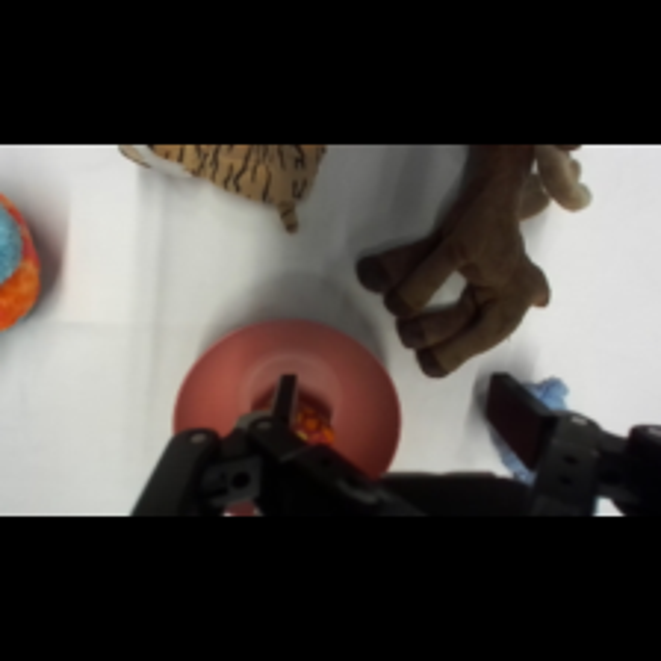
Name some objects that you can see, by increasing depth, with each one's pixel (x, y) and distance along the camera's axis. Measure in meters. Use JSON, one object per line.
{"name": "blue cloth", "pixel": [10, 240], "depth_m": 0.231}
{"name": "tiger plush toy", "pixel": [278, 175], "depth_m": 0.240}
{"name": "red and yellow toy", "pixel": [19, 261], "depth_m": 0.243}
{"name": "brown moose plush toy", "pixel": [506, 187], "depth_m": 0.259}
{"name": "red bowl", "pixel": [246, 367], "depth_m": 0.317}

